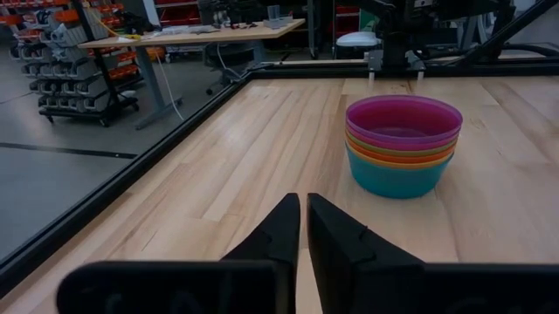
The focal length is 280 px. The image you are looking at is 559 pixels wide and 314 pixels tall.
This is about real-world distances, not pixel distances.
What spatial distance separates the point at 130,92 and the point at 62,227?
393.2 cm

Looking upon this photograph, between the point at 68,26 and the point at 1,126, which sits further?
the point at 1,126

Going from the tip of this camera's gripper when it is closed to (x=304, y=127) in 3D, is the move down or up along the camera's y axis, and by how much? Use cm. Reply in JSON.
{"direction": "up", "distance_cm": 7.5}

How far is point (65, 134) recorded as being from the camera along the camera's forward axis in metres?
3.052

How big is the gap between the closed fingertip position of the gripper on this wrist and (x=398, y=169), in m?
0.207

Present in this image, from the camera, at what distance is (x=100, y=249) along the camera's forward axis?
0.295m

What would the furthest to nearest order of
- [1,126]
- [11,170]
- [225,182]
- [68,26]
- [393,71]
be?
1. [1,126]
2. [68,26]
3. [11,170]
4. [393,71]
5. [225,182]

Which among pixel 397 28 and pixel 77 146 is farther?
pixel 77 146

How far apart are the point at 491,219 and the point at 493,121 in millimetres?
243

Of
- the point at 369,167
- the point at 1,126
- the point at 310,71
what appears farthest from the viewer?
the point at 1,126

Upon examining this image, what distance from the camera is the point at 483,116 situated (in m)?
0.460

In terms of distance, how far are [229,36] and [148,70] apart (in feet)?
5.054

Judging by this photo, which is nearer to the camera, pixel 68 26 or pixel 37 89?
pixel 68 26

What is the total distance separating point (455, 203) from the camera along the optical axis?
0.295 meters

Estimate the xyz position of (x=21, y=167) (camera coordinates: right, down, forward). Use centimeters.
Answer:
(-232.1, 7.2, 249.5)

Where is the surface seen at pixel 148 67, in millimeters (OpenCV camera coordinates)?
(-1509, -1051, 3195)

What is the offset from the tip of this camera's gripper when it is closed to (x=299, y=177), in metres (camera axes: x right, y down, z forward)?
(0.013, 0.004, 0.258)

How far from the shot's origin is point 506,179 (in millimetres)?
316

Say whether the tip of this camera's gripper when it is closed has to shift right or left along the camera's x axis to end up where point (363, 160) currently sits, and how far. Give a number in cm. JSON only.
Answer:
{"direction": "right", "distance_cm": 7.9}

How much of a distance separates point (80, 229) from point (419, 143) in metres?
0.381

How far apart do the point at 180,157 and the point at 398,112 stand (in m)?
0.328

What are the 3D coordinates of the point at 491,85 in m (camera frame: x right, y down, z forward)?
(0.431, -0.154, 0.575)

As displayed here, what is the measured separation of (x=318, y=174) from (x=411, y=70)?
44.0cm

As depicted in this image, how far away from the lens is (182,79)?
14.510 feet

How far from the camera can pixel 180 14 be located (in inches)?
212.18

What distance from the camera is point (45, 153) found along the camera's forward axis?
2673mm

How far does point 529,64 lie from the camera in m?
0.609
